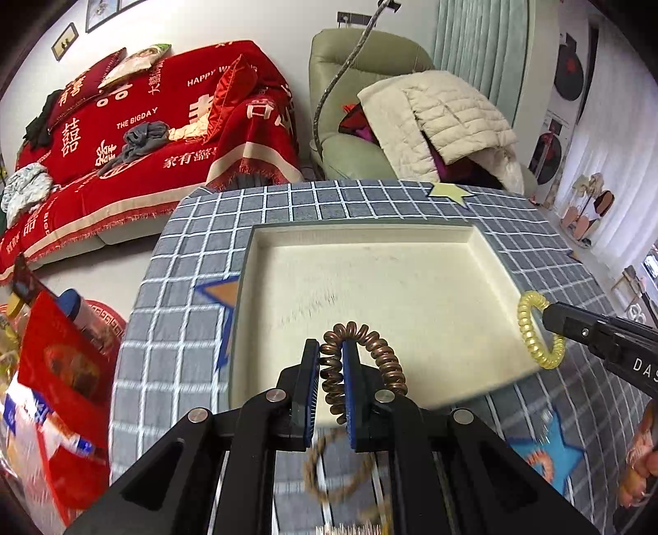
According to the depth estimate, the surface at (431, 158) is 589 millimetres from the camera.
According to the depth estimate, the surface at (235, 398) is 156 millimetres from the camera.
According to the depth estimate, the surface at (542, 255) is 328 millimetres from the camera.
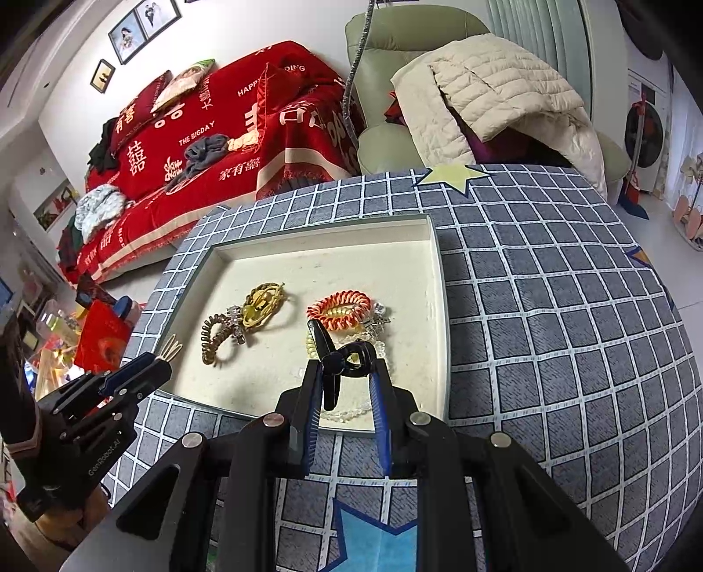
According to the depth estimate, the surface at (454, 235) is 282 millimetres from the camera.
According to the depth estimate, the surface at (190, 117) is 1203 millimetres from the camera.
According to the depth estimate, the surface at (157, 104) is 1067 millimetres from the camera.
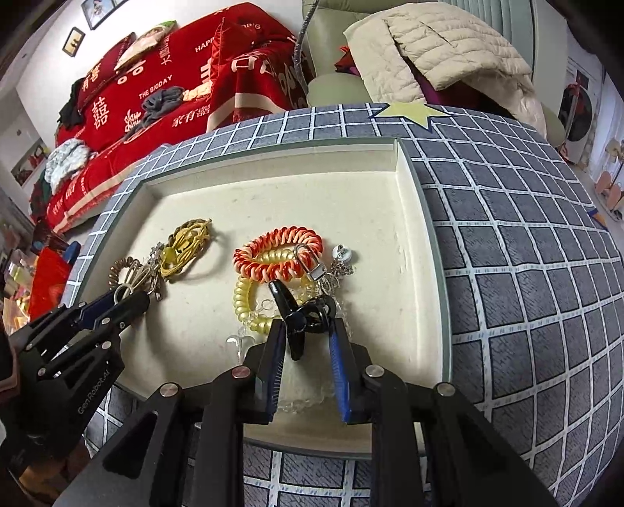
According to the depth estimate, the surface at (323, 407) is 111 millimetres from the camera.
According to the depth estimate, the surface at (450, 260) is 141 millimetres from the camera.
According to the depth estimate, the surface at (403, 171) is 167 millimetres from the camera.
